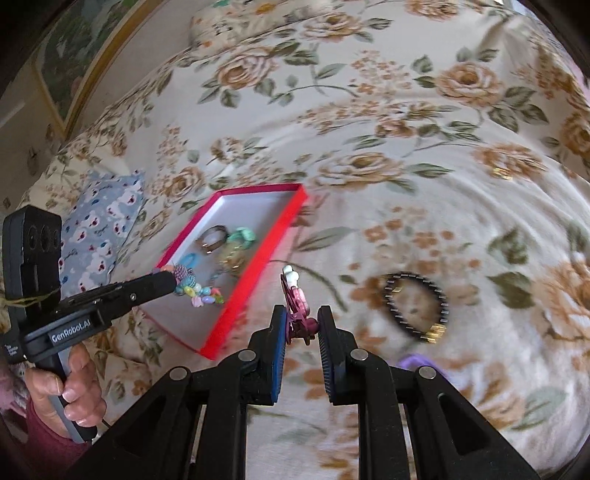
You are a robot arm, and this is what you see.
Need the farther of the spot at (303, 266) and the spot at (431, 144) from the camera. The spot at (431, 144)
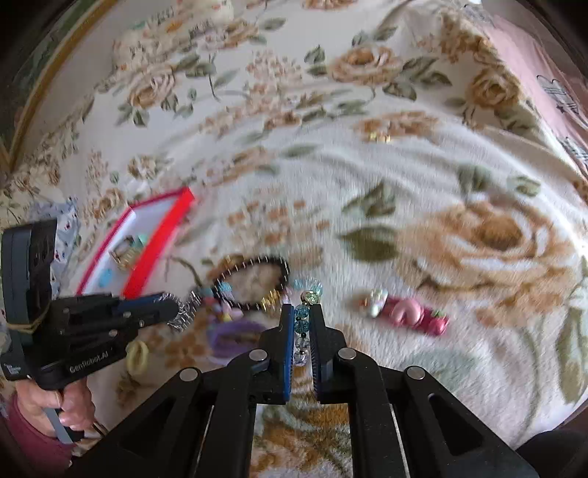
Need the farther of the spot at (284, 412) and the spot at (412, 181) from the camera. The spot at (412, 181)
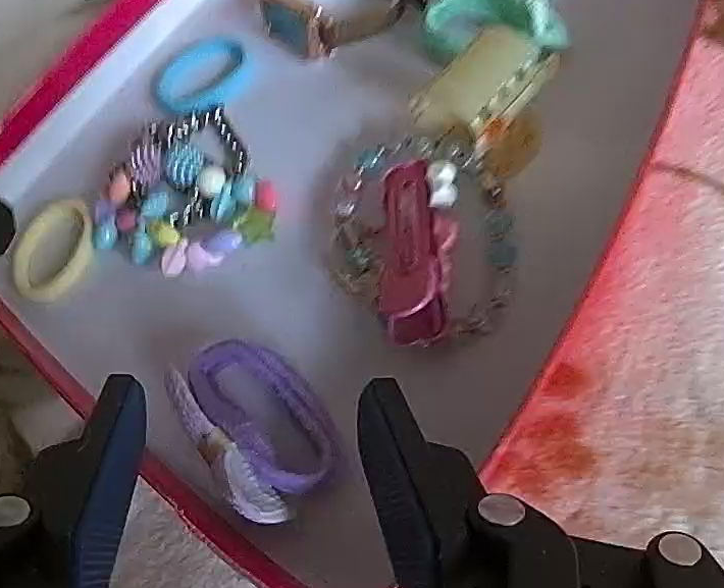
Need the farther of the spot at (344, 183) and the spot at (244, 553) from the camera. The spot at (344, 183)
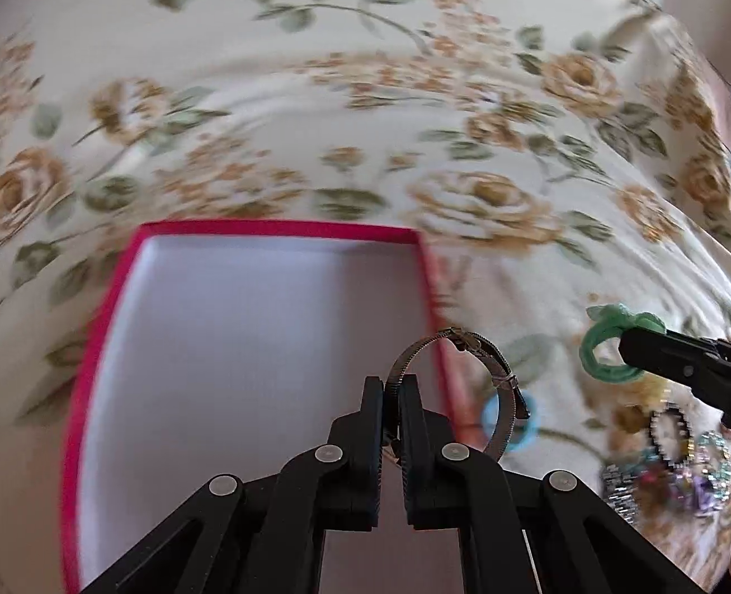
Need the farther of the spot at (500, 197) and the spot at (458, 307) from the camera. The spot at (500, 197)
